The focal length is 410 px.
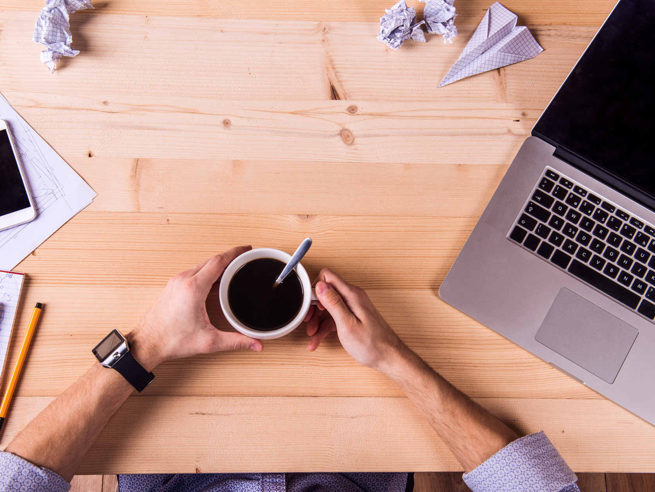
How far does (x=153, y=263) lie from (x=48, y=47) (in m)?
0.44

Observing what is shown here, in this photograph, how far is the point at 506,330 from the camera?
2.44ft

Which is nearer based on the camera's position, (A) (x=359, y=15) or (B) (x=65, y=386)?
(B) (x=65, y=386)

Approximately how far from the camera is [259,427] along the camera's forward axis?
694mm

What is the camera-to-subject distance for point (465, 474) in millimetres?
716

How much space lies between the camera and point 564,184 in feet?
2.58

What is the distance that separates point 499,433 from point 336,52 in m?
0.76

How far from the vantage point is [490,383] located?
0.75 metres

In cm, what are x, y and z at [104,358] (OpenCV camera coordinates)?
(-37, 19, 67)

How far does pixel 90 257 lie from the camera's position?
72 centimetres

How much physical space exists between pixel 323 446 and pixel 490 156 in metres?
0.62

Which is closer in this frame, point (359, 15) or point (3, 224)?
point (3, 224)

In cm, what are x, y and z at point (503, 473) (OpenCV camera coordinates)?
(29, 37, 69)

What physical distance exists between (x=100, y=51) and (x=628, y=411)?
3.84 ft

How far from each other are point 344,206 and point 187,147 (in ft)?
1.04

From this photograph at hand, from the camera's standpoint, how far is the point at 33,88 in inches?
29.8

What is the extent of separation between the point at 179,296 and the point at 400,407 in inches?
16.8

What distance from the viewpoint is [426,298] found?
0.77m

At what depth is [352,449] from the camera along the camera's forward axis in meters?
0.71

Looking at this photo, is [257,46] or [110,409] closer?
[110,409]

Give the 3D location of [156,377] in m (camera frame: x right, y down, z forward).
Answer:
(-0.30, 0.23, 0.70)
